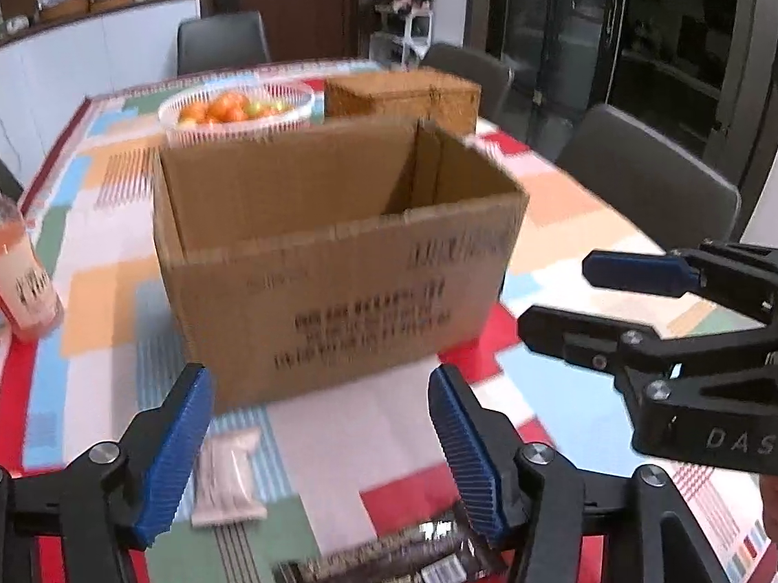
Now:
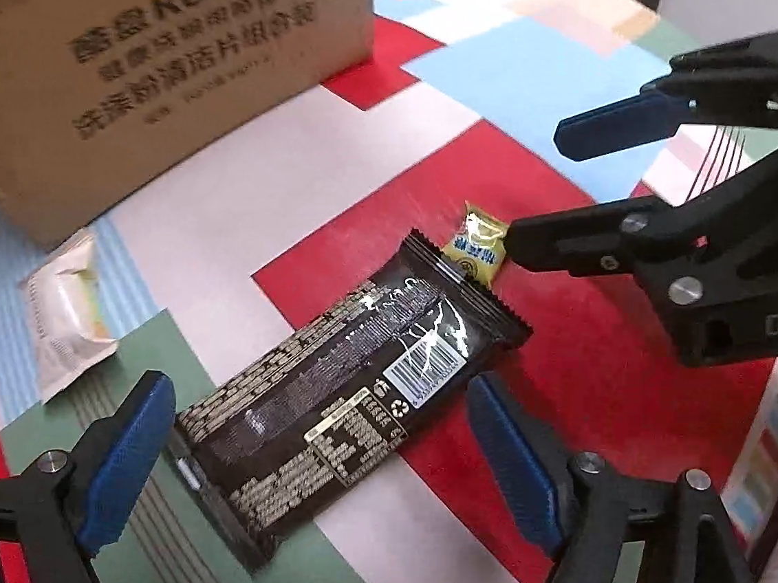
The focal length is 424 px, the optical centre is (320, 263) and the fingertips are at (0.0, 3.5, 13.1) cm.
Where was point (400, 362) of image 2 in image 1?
[432, 570]
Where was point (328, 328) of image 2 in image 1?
[399, 540]
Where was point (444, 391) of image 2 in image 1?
out of view
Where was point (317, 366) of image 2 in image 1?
[387, 559]
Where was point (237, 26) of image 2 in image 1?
[400, 322]
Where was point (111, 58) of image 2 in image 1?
[316, 329]
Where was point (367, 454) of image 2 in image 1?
out of view
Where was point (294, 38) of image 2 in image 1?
[431, 330]
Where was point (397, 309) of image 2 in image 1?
[440, 541]
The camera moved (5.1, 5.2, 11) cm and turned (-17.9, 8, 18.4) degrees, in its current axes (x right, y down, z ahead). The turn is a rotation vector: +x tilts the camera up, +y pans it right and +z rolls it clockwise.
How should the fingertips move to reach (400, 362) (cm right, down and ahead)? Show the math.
Match in image 1: (432, 570)
Lens distortion: too large to triangulate
Estimated depth ≈ 13.5 cm
Right of the camera ≈ 2.6 cm
Down from the camera ≈ 3.3 cm
Offset = (right, down, depth) − fingertips = (2.6, 3.3, 13.5) − (0.0, 3.5, 13.1) = (2.6, -0.2, 0.4) cm
If I closed now, would that point be between the fingertips? maybe
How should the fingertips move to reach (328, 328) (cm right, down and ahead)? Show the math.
Match in image 1: (399, 540)
Lens distortion: too large to triangulate
Estimated depth ≈ 14.4 cm
Right of the camera = (x − centre x) × depth / focal length = (328 − 320) × 14.4 / 424 = 0.3 cm
Down from the camera = (y − centre y) × depth / focal length = (328 − 263) × 14.4 / 424 = 2.2 cm
Offset = (right, down, depth) − fingertips = (0.3, 2.2, 14.4) − (0.0, 3.5, 13.1) = (0.3, -1.3, 1.3) cm
If I closed now, would that point be between the fingertips? no
